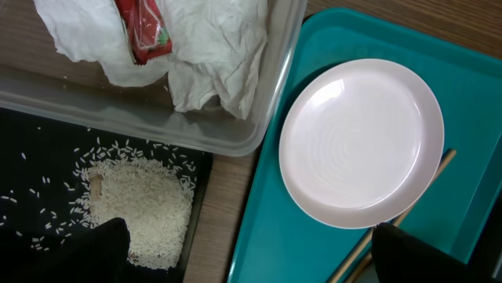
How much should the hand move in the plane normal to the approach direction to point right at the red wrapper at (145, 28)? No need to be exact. Shift 9 cm to the left and 6 cm up.
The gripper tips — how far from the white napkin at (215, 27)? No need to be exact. roughly 19 cm
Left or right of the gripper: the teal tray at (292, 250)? Right!
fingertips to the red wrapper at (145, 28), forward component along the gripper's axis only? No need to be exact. 16 cm or so.
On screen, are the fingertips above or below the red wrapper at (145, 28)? The fingertips appear below the red wrapper at (145, 28) in the shot.
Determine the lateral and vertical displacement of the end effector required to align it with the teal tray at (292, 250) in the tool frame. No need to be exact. The alignment correction needed for the teal tray at (292, 250) in gripper coordinates is 5 cm to the right and 19 cm down.
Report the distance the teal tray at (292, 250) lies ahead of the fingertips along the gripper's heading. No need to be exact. Around 15 cm forward.
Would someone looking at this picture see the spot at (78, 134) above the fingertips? Yes.
